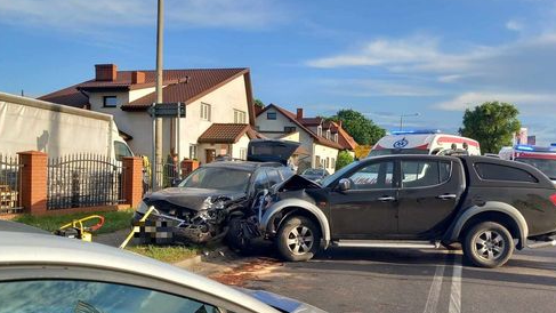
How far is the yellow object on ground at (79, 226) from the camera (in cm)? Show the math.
Edge pixels: (55, 234), (104, 220)
Actual size: about 38.9 cm
Size in pixels = sqrt((104 - 55)^2 + (234 - 220)^2) = 51 px
Focal length: about 540 px
Distance = focal length * actual size / size in pixels = 540 * 38.9 / 51 = 411.9 cm
